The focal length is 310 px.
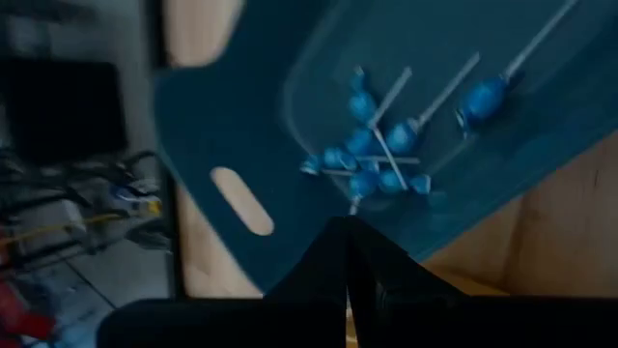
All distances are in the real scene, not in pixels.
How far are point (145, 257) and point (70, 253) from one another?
136.3 cm

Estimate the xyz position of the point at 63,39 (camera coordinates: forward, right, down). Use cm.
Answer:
(239.7, -192.2, -106.7)

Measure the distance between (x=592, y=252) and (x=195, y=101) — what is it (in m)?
0.275

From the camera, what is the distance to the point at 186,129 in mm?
225

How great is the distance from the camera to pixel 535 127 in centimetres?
17.7

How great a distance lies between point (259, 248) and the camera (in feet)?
0.712

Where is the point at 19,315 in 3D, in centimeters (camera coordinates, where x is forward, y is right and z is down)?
(318.4, -299.1, 142.2)

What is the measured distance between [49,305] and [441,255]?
4737mm

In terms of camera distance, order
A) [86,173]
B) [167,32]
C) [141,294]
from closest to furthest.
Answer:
[167,32] < [86,173] < [141,294]

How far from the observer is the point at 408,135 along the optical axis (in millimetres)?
217

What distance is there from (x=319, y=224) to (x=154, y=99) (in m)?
0.147

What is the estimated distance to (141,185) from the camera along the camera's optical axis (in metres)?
2.074

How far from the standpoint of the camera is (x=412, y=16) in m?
0.210

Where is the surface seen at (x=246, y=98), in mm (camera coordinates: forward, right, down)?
(255, -53, -64)

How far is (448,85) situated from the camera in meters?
0.203

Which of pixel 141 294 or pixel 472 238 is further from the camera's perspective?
pixel 141 294

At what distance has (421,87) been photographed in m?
0.214

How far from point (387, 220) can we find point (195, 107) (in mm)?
162

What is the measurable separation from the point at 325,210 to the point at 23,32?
3.052m

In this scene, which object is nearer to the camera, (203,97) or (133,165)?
(203,97)

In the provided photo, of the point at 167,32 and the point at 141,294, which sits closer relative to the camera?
the point at 167,32

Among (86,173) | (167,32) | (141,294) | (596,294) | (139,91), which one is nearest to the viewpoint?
(596,294)

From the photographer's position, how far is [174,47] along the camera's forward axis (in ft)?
1.213
